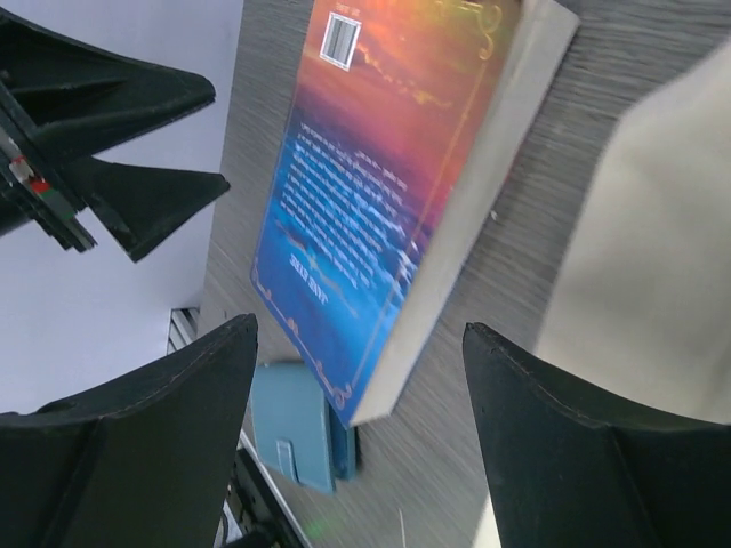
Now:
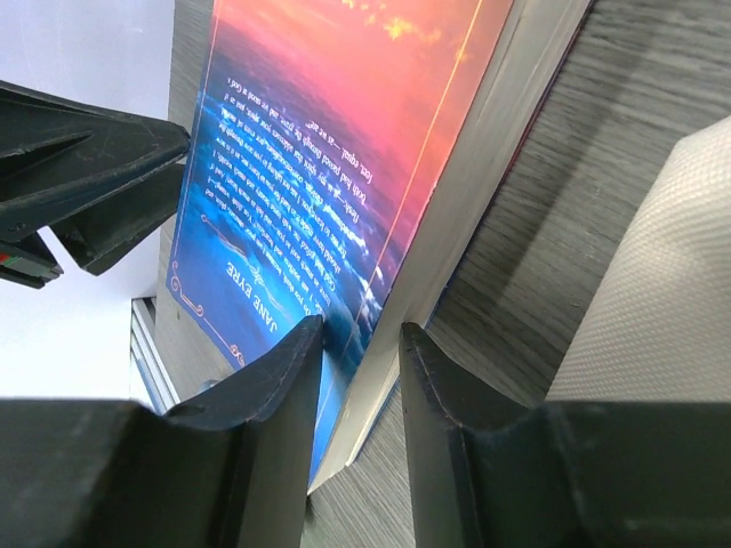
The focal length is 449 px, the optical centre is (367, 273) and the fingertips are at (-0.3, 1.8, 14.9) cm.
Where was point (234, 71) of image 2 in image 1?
[305, 118]
